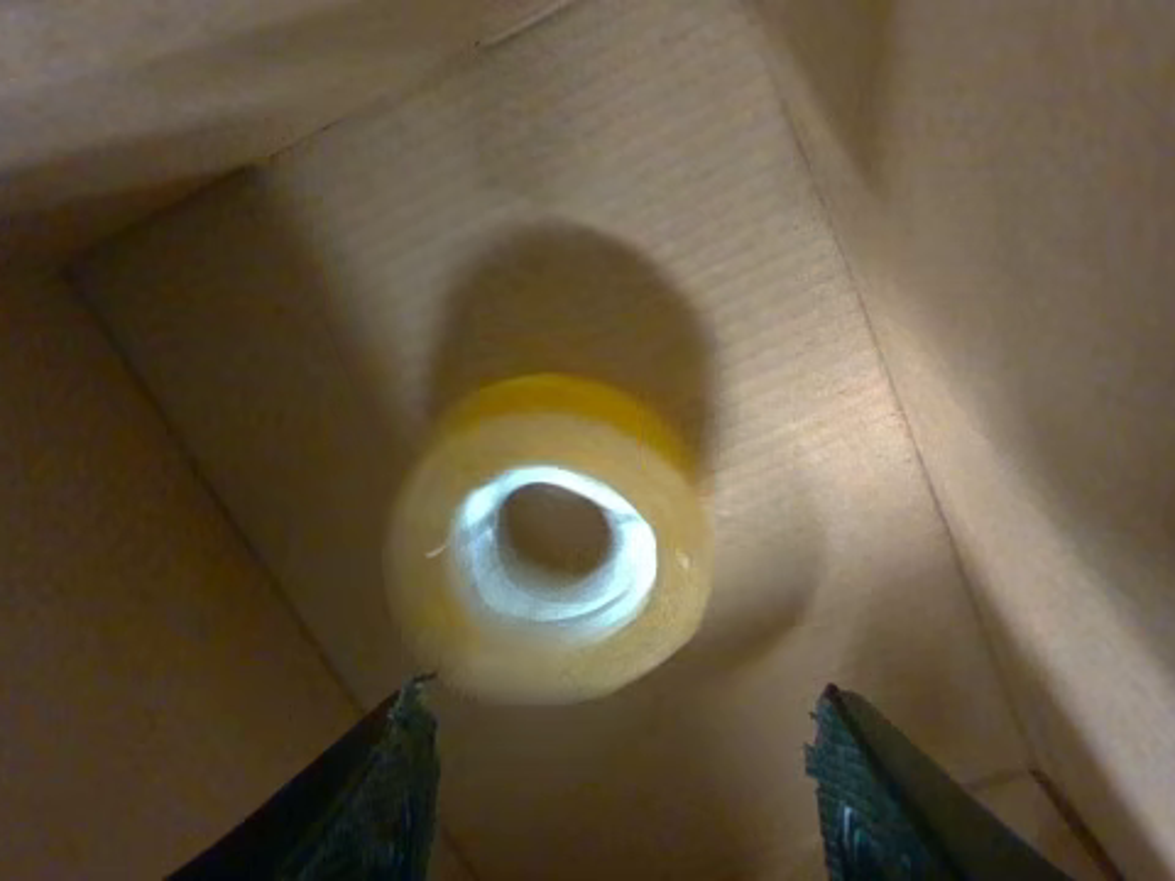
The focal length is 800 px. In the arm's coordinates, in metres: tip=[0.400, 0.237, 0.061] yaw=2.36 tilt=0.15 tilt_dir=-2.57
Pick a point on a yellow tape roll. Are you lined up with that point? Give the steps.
Yellow tape roll: at (542, 622)
Spot straight below the gripper: (621, 537)
Gap right in the picture ≈ -0.015 m
Gap up in the picture ≈ -0.018 m
Picture right, in the arm's axes = (cos(yaw), sin(yaw)) = (cos(2.36), sin(2.36)) = (-0.710, 0.704)
Picture up, in the arm's axes = (-sin(yaw), cos(yaw)) = (-0.704, -0.710)
Move = gap right × picture right + gap up × picture up = -0.015 × (-0.710, 0.704) + (-0.018) × (-0.704, -0.710) = (0.023, 0.002) m
Goal = tip + move = (0.400, 0.237) + (0.023, 0.002) = (0.423, 0.239) m
Distance to move = √(0.023² + 0.002²) = 0.023 m
Lined up (within 0.02 m)? 0.023 ≥ 0.02, so no
